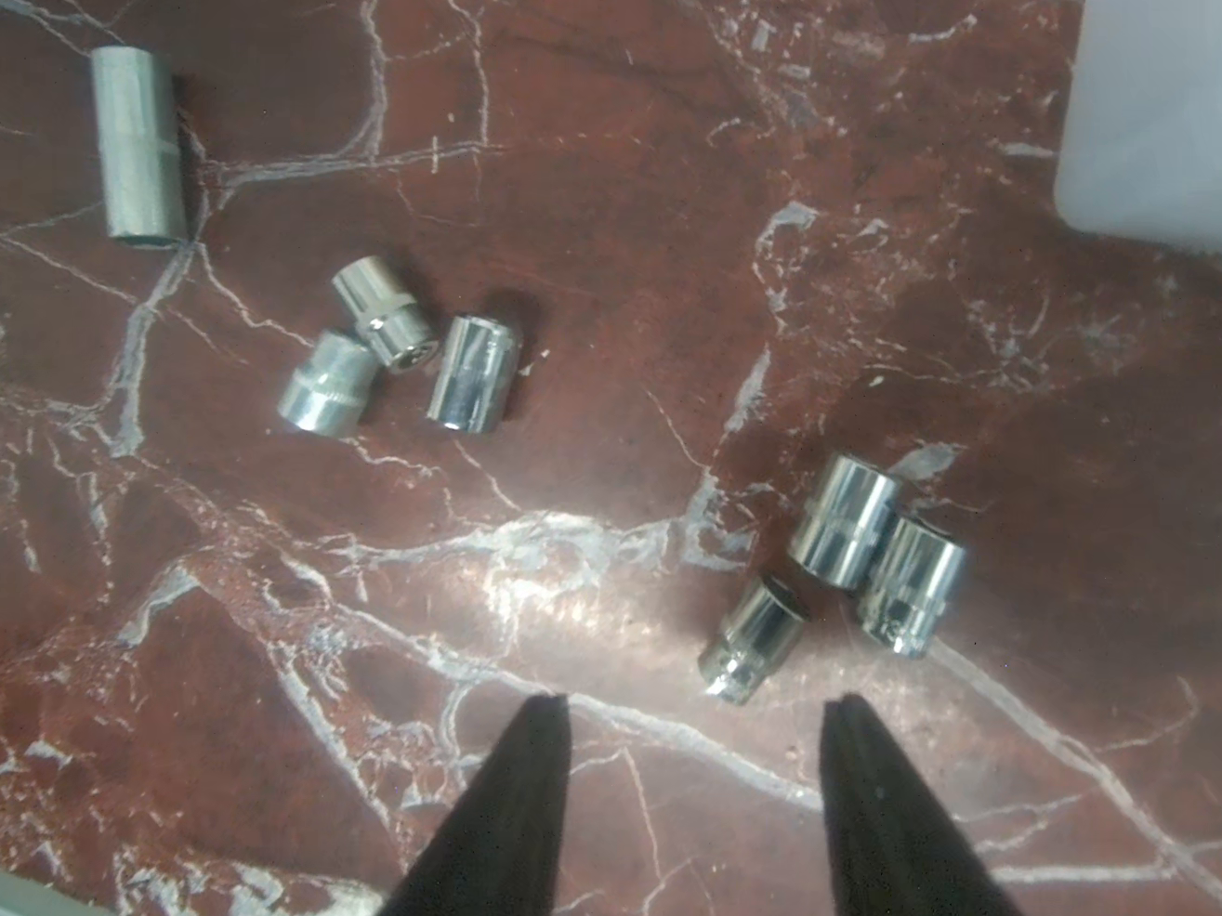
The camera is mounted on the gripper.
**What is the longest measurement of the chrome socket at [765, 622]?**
3 cm.

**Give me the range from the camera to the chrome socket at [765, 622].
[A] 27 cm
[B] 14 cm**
B

